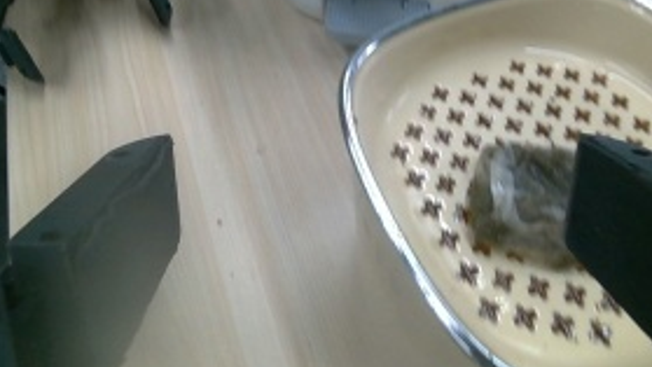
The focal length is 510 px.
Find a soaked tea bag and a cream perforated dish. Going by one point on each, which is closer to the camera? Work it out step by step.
Soaked tea bag: at (524, 174), depth ≈ 17.6 cm
Cream perforated dish: at (555, 59), depth ≈ 21.6 cm
Compare the depths: 17.6 < 21.6
Closer: soaked tea bag
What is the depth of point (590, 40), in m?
0.212
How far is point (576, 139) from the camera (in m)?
0.194
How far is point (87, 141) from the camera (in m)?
0.324
